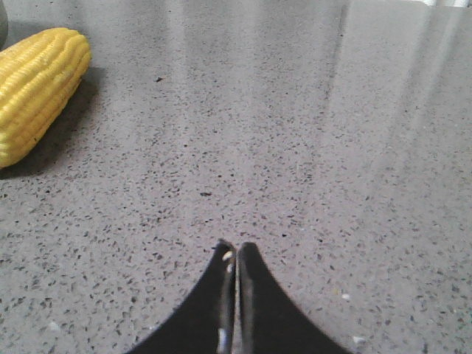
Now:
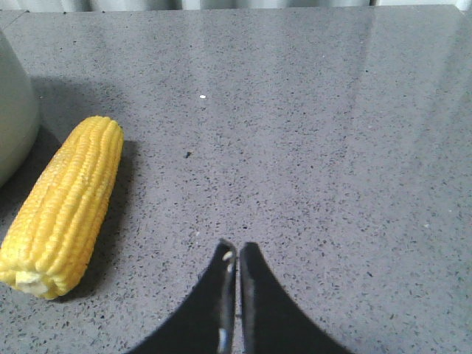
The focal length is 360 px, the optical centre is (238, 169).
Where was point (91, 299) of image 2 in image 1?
[37, 178]
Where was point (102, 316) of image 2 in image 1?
[48, 191]
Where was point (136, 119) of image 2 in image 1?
[106, 54]
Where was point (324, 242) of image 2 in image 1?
[297, 144]
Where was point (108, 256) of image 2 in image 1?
[62, 146]
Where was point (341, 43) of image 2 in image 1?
[317, 18]
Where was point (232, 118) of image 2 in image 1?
[208, 58]
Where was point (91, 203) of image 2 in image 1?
[48, 83]
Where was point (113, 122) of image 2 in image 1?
[82, 36]
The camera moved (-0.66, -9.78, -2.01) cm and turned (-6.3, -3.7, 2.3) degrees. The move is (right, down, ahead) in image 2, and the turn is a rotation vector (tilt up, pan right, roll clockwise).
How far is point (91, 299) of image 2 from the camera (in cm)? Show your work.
In image 1: (37, 178)
Lens distortion: small
With the camera's turn undone = (37, 178) rotated by (6.3, 3.7, -2.3) degrees = (66, 146)
Disparity in y = 146 − 299 = -153 px
Pixels from centre = 146 − 169 = -23 px
Depth = (focal length × move down − pixels from centre × move ahead) ÷ disparity = (360 × (-9.78) − (-23) × (-2.01)) ÷ (-153) = (-3520.8 − 46.23) ÷ (-153) = -3567.03 ÷ (-153) = 23.3 cm
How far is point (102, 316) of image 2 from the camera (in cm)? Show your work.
In image 1: (48, 191)
Lens distortion: small
With the camera's turn undone = (48, 191) rotated by (6.3, 3.7, -2.3) degrees = (77, 158)
Disparity in y = 158 − 316 = -158 px
Pixels from centre = 158 − 169 = -11 px
Depth = (focal length × move down − pixels from centre × move ahead) ÷ disparity = (360 × (-9.78) − (-11) × (-2.01)) ÷ (-158) = (-3520.8 − 22.11) ÷ (-158) = -3542.91 ÷ (-158) = 22.4 cm
